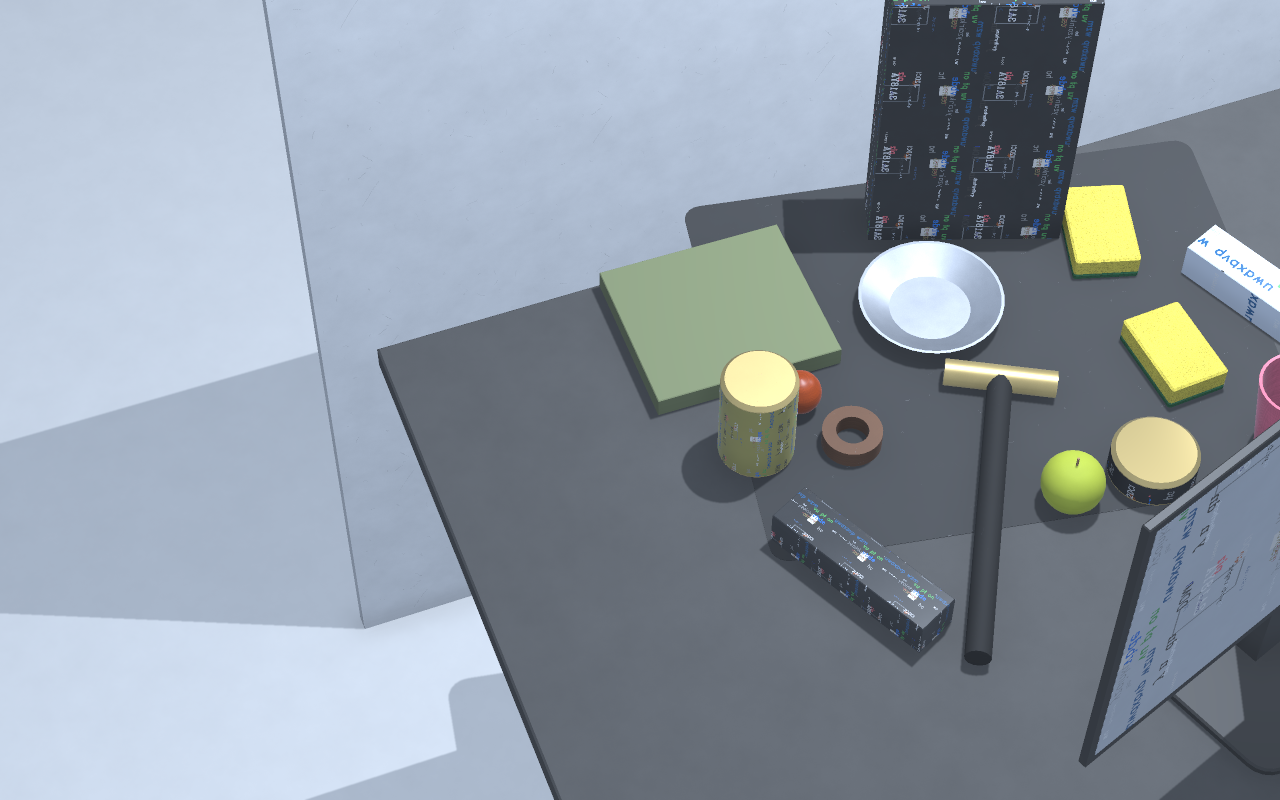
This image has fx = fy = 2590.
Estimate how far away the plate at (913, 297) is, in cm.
259.0
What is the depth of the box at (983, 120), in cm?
251.5
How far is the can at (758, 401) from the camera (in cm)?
256.9
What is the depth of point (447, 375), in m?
2.550
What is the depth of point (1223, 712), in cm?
230.6
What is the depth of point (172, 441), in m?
3.645
